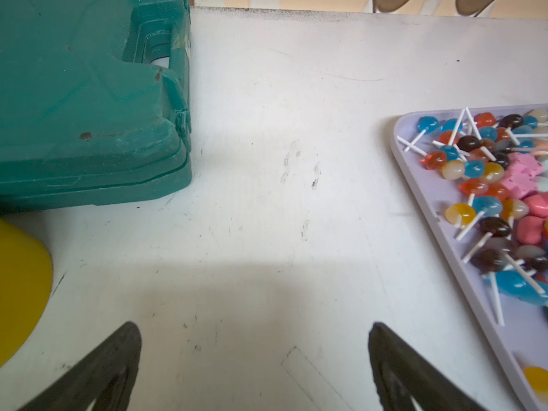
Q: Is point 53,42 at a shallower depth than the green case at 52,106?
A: no
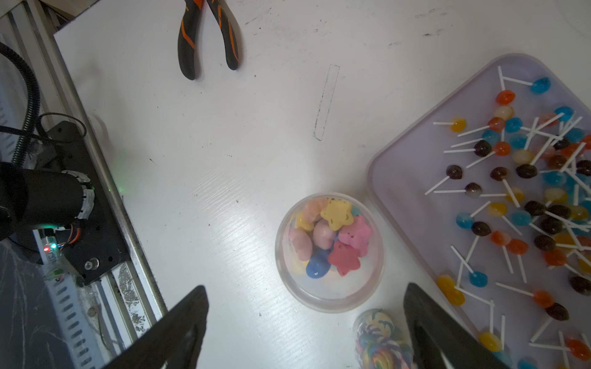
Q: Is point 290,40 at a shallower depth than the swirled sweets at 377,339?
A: no
